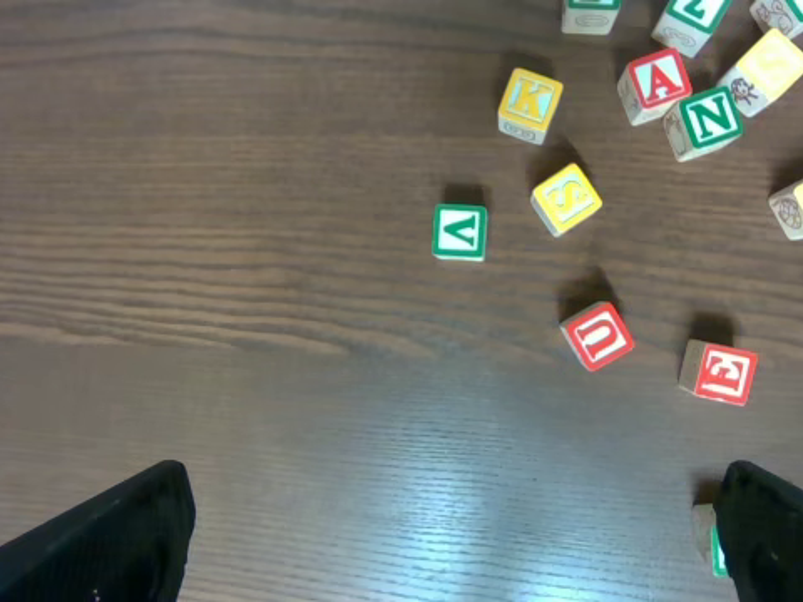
Suppose the yellow block seen at 773,64 stays put and the green block seen at 462,219 is blown toward it. Would the green block seen at 462,219 drift to the right in the photo?
=> yes
Reading this photo left to right like a line of text, which comes first, the green block seen at 462,219 or the yellow block seen at 773,64?
=> the green block
Compared with the yellow block seen at 773,64, does the yellow-faced cube seen at 566,199 have more room between it and the photo's top edge?
=> yes
